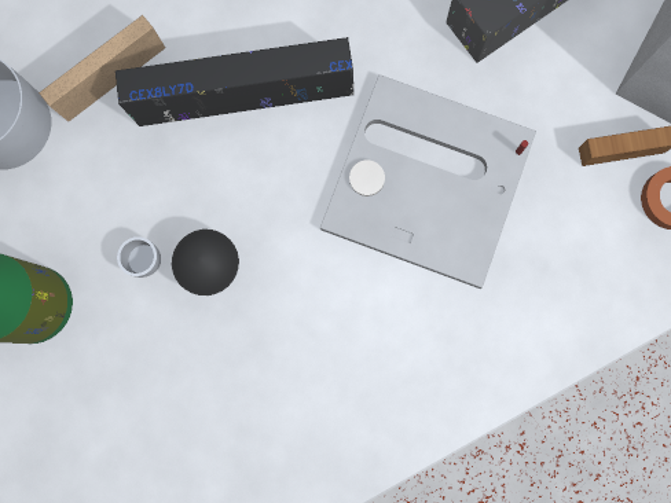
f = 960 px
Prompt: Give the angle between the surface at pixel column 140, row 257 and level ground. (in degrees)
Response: 0

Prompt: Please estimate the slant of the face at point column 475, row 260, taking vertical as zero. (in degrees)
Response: 90

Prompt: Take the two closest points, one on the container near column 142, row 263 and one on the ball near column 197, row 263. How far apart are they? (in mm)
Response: 14

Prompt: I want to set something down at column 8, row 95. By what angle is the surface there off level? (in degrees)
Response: 0

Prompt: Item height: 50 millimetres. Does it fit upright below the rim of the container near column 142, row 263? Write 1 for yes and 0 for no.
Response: 0

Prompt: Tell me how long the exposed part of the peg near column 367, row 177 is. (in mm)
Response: 7

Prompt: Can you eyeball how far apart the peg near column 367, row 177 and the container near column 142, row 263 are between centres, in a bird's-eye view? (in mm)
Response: 209

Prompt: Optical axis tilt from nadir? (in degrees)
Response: 7

